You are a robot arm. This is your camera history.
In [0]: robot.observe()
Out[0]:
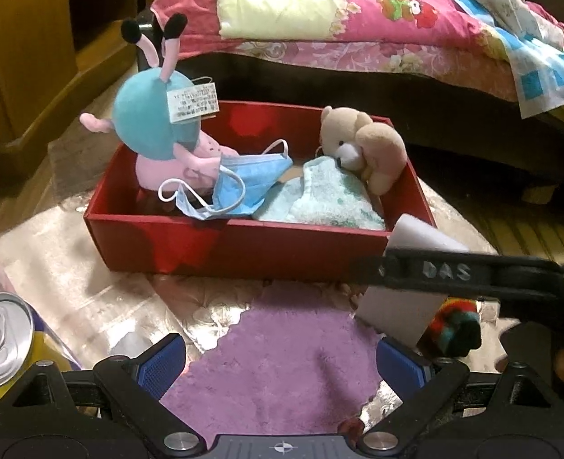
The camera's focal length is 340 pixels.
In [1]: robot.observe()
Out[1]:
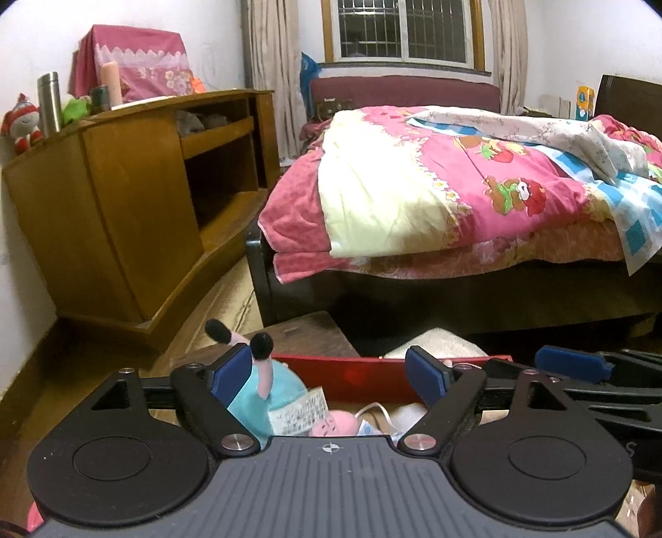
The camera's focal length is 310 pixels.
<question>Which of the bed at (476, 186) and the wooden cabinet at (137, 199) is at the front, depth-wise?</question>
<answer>The bed.</answer>
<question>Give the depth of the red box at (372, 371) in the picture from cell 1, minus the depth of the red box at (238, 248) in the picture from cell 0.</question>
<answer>0.062 m.</answer>
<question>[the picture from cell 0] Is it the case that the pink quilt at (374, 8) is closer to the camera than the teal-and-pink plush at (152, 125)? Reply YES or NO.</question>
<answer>NO.</answer>
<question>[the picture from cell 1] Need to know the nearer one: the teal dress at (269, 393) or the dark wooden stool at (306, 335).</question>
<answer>The teal dress.</answer>
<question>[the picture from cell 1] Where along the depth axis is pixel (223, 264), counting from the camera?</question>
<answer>1.045 m.</answer>
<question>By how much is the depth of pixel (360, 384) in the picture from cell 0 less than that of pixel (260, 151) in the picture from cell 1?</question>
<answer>1.160 m.</answer>
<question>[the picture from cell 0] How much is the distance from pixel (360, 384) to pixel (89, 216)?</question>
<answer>0.245 m.</answer>
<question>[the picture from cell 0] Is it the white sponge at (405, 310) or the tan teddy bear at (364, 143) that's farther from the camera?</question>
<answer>The tan teddy bear.</answer>
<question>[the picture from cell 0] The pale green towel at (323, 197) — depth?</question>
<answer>0.304 m.</answer>
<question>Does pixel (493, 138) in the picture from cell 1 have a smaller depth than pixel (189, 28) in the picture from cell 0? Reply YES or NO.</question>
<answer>NO.</answer>
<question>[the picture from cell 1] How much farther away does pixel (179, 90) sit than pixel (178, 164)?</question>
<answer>0.381 m.</answer>
